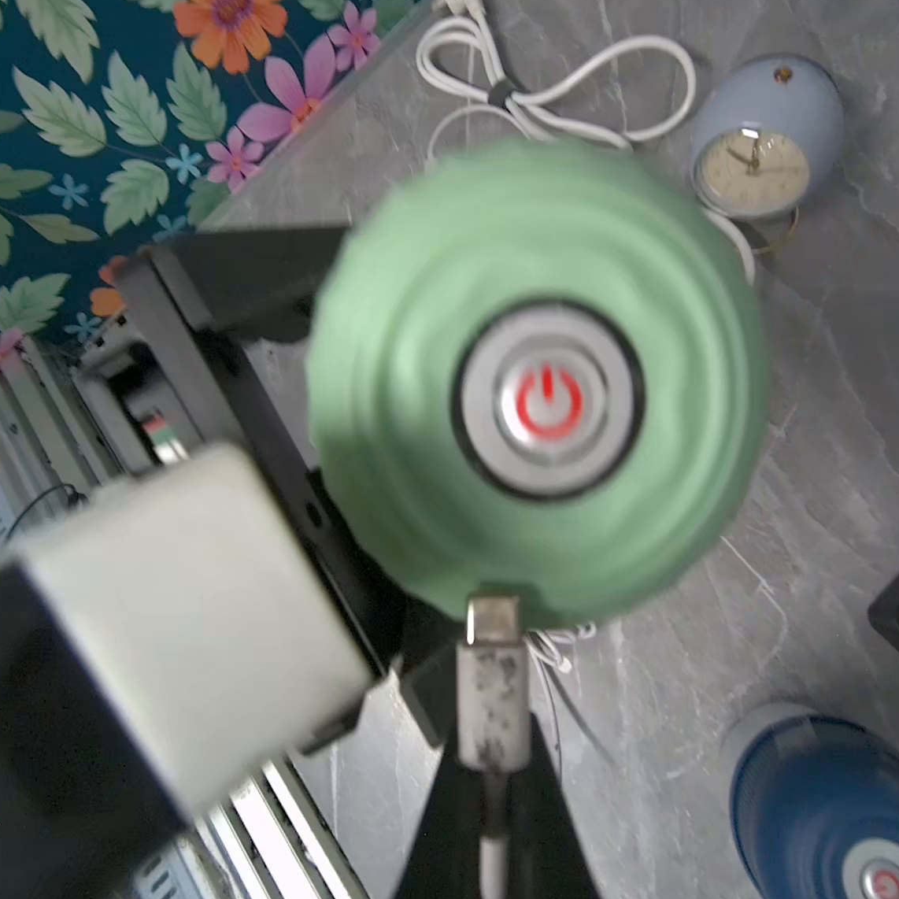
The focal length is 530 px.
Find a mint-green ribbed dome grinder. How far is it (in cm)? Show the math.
Pixel: (536, 357)
Opposite edges: (307, 376), (764, 392)
Apparent size = sqrt((764 - 307)^2 + (392 - 376)^2) = 457 px
Actual size ≈ 7.4 cm
Distance = focal length * actual size / apparent size = 530 * 7.4 / 457 = 8.6 cm
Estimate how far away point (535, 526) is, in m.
0.087
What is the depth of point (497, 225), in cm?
8.0
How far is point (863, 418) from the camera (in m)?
0.347
